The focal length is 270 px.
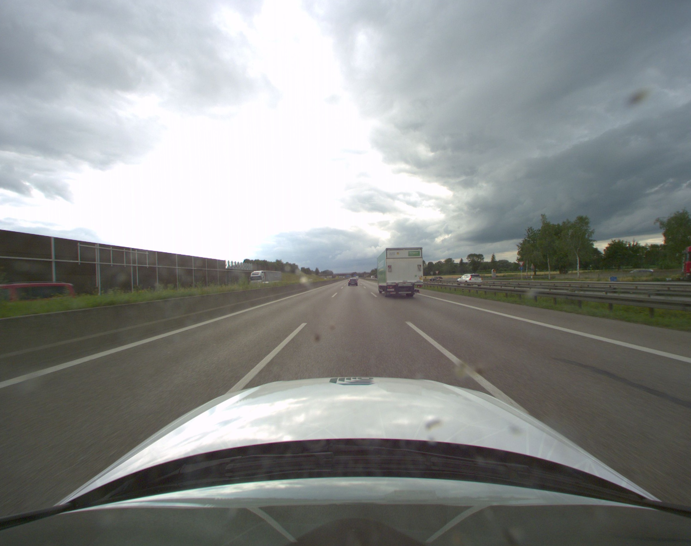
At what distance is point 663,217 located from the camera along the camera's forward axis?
3507 cm

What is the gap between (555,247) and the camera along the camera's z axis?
146ft

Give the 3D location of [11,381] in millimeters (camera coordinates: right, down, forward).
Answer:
(-5125, 1652, 4166)

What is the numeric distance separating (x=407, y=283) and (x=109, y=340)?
14.5 metres

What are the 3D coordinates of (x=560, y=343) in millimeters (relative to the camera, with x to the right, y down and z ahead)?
(4593, 1491, 5693)

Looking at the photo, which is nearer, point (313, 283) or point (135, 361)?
point (135, 361)

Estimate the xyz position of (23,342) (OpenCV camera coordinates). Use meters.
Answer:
(-5.88, 1.25, 4.97)

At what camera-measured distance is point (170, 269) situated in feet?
155

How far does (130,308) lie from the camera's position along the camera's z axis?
7.42 metres

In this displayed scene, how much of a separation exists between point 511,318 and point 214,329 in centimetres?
982

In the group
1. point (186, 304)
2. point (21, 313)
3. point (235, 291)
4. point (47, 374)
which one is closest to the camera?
point (47, 374)

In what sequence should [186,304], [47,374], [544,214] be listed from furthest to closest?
[544,214] → [186,304] → [47,374]

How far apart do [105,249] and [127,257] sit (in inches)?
149

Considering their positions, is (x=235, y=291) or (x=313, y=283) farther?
(x=313, y=283)

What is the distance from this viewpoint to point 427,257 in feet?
57.0

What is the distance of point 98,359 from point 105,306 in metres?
2.13

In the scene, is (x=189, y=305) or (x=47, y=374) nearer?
(x=47, y=374)

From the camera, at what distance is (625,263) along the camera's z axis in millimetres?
54519

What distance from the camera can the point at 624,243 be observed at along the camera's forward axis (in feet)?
180

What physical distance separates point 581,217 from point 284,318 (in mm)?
48013

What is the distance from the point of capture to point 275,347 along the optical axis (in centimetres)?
588

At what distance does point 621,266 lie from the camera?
56713 millimetres

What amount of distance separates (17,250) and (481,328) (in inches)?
1569
